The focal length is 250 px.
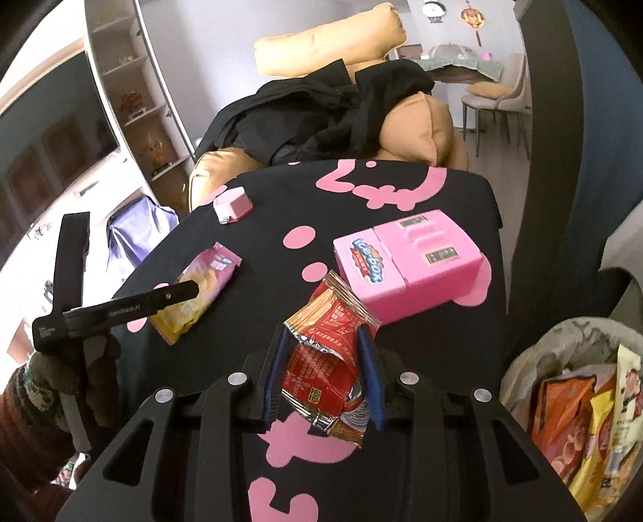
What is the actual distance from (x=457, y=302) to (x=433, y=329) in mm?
36

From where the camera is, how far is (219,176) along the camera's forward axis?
2.014 ft

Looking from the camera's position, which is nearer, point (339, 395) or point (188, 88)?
point (339, 395)

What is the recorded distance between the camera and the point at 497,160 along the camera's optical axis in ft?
4.71

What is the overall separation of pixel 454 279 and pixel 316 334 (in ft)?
0.41

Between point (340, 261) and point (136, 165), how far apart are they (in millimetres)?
1750

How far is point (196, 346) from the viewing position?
0.22 meters

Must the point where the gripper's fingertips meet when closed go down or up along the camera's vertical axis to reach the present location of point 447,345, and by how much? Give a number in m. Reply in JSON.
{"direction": "down", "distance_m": 0.021}

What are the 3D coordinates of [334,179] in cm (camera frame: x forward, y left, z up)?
(40.4, -2.3, 15.5)

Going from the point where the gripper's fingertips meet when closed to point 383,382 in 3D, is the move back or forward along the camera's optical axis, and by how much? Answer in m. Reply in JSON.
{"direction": "back", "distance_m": 0.054}

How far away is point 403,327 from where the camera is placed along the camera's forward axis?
189mm

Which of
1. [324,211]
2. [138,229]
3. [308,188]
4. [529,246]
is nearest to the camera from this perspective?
[324,211]

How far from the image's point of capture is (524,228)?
58.1cm

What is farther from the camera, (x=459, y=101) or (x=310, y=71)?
(x=459, y=101)

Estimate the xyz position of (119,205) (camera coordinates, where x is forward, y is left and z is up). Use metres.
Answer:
(1.276, 1.419, 0.458)

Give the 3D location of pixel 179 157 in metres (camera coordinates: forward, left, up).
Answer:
(1.573, 1.111, 0.885)

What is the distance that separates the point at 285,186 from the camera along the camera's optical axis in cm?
42.9

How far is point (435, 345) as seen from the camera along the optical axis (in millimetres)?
170

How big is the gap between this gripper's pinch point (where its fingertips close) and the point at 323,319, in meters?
0.02

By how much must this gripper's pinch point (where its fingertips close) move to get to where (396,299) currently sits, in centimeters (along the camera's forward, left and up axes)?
(4.3, -5.3, 1.6)

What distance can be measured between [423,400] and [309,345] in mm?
59

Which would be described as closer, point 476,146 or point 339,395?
point 339,395

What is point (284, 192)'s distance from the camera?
1.361 feet

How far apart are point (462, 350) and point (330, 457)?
0.12 m

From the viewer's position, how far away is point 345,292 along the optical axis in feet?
0.45

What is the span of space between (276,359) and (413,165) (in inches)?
16.19

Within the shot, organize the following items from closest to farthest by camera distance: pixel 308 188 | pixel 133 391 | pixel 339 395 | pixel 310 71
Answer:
1. pixel 339 395
2. pixel 133 391
3. pixel 308 188
4. pixel 310 71
